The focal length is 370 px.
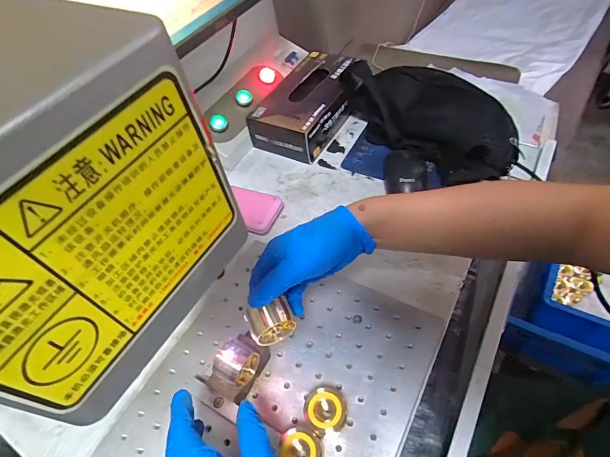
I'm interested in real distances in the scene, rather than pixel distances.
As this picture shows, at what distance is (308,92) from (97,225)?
57.7 cm

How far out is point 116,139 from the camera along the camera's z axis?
0.10 metres

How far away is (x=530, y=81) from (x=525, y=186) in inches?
39.17

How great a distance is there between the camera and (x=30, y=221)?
0.09 metres

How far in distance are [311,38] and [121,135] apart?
112.5 cm

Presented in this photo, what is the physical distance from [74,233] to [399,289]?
0.41 m

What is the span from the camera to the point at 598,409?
403 millimetres

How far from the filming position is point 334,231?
0.33 meters

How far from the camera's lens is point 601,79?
1464 mm

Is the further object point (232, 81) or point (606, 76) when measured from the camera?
point (606, 76)

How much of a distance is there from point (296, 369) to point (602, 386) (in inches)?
21.60

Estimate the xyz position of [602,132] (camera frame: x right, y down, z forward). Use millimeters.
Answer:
(1222, -396, 1511)

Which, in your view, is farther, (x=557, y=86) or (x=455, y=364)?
(x=557, y=86)

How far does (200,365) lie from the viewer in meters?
0.42

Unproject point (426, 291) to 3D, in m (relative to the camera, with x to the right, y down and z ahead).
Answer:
(0.148, 0.077, 0.448)

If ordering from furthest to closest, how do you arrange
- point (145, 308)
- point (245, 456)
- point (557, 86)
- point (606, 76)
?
1. point (606, 76)
2. point (557, 86)
3. point (245, 456)
4. point (145, 308)

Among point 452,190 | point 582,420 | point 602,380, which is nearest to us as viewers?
point 452,190

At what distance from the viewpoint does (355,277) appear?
46.7cm

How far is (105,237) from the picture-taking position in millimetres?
103

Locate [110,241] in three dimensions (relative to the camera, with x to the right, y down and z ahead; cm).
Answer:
(-5.5, 0.4, 10.5)

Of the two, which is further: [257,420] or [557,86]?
[557,86]

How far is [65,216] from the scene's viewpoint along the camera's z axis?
0.09 metres

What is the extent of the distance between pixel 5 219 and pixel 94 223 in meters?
0.02
